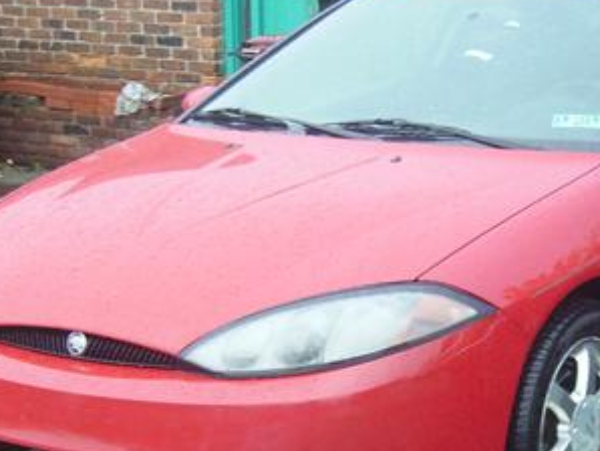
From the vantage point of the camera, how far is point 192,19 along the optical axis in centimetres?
1165

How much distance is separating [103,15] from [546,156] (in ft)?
24.0

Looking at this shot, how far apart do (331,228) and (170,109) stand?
7161 millimetres

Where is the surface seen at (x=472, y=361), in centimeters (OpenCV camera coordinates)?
(41, 32, 442)

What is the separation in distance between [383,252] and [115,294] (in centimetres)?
66

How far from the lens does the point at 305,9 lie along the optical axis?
11530 millimetres

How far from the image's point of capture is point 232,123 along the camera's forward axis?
5854mm

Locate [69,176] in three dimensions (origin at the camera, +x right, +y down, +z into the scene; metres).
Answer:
(-0.67, -0.14, 5.52)

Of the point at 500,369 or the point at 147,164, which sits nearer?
the point at 500,369

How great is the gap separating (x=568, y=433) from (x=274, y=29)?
280 inches

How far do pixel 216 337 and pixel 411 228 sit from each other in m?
0.61

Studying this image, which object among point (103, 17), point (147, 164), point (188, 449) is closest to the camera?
point (188, 449)

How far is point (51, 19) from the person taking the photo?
12.5m

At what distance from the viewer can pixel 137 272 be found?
4.67 metres

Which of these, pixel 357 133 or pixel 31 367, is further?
pixel 357 133

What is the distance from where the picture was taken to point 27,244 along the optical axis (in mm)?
4965

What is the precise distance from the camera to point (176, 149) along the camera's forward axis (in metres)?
5.63

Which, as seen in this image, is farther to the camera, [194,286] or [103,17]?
[103,17]

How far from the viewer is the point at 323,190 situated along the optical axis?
500cm

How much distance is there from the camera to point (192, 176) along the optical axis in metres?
5.28

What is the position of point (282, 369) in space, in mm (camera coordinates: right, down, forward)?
(-40, 333, 4324)

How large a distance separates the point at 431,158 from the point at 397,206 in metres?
0.42

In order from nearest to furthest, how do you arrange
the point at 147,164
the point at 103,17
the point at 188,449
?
the point at 188,449 < the point at 147,164 < the point at 103,17
